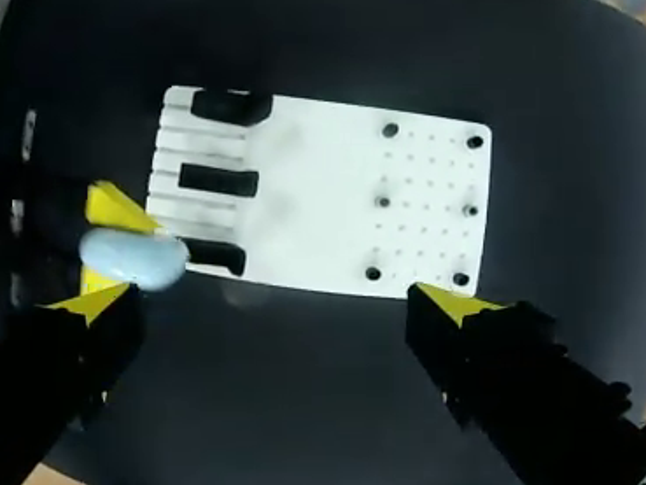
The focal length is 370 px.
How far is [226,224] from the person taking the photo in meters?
0.30

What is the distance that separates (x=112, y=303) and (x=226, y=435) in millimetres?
298

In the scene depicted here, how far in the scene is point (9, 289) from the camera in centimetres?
16.7

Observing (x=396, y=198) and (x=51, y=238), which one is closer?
(x=51, y=238)

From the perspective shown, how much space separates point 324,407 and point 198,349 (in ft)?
0.41

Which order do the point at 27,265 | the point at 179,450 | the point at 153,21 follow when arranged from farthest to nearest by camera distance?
1. the point at 179,450
2. the point at 153,21
3. the point at 27,265

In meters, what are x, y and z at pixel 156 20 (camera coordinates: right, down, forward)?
(-0.160, -0.208, 0.282)

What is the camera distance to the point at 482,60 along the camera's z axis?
0.30 metres

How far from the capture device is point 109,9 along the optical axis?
0.907ft

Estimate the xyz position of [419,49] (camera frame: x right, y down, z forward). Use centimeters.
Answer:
(9.2, -17.1, 29.8)

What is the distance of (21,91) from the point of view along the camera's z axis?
278 mm

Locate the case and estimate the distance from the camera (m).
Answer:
(133, 256), 0.155 m

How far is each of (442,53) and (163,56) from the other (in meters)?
0.26

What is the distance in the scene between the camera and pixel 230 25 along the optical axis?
0.29 meters

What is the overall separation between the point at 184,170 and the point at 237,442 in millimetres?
265

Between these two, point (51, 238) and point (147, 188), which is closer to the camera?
point (51, 238)

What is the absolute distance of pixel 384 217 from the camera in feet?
0.99

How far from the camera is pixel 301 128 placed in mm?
293
